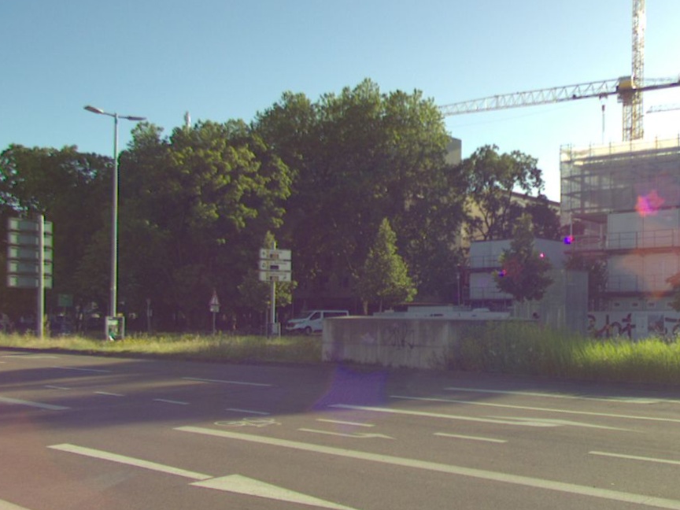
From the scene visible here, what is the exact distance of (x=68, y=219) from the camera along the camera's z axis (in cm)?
8314

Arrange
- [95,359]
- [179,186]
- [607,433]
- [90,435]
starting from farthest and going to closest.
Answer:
[179,186]
[95,359]
[90,435]
[607,433]

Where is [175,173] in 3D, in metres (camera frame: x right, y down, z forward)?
(-12.98, -6.25, 65.17)

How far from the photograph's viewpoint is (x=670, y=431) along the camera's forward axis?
848 cm

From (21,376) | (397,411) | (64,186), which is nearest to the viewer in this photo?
(397,411)

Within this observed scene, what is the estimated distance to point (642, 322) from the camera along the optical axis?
49068 mm

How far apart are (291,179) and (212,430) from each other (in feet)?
202

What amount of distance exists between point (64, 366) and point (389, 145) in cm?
6087

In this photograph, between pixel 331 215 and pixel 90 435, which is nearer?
pixel 90 435

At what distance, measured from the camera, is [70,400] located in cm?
1388

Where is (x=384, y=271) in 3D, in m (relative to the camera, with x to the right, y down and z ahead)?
(2.35, 0.88, 40.66)

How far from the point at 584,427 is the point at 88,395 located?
9.33 meters

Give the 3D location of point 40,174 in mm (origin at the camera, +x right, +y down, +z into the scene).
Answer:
(-28369, -7416, 79134)

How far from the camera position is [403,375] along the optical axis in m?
16.6

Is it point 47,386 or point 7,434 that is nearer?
point 7,434

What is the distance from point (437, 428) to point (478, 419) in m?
0.89

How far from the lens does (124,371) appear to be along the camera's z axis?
67.1 ft

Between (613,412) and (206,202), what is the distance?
5675 centimetres

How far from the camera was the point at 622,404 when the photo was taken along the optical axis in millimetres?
11050

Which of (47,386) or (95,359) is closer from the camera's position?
(47,386)

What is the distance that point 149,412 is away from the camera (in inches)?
471

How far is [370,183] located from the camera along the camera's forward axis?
79006 millimetres

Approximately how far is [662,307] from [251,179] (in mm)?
35605
